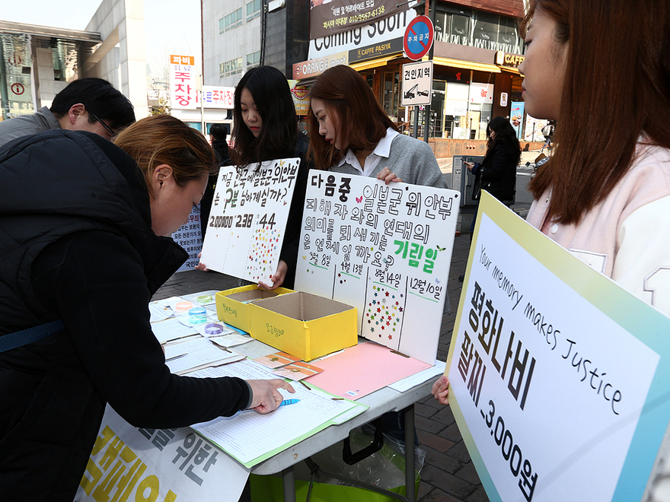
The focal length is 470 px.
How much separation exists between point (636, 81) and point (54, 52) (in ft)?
75.9

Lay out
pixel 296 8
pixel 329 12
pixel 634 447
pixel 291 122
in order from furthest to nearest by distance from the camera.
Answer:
1. pixel 296 8
2. pixel 329 12
3. pixel 291 122
4. pixel 634 447

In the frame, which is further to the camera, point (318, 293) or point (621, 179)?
point (318, 293)

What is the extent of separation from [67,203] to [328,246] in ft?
3.95

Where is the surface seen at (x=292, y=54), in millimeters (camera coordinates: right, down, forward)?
(-1895, -8788, 21092)

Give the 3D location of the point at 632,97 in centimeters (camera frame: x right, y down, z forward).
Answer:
(50, -26, 81)

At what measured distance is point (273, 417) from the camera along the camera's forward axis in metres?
1.27

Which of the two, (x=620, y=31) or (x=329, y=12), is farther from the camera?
(x=329, y=12)

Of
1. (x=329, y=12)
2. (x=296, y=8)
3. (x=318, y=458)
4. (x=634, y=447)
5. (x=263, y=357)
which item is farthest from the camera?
(x=296, y=8)

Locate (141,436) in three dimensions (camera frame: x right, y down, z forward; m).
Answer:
(-0.57, 0.55, 1.39)

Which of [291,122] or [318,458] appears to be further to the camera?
[291,122]

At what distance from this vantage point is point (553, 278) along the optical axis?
726 millimetres

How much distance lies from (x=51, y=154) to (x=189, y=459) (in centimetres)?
81

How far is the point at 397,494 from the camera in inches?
67.9

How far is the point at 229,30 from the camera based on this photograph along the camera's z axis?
29.1 meters

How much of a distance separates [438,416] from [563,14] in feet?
8.20

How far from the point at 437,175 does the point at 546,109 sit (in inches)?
44.0

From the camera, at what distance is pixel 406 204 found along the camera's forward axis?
1.73 meters

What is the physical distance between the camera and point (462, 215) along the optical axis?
764cm

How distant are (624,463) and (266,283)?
1.76 meters

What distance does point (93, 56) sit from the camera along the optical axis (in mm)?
18967

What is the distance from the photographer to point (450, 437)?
2.69 meters

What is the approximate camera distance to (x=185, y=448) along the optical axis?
1.24 metres
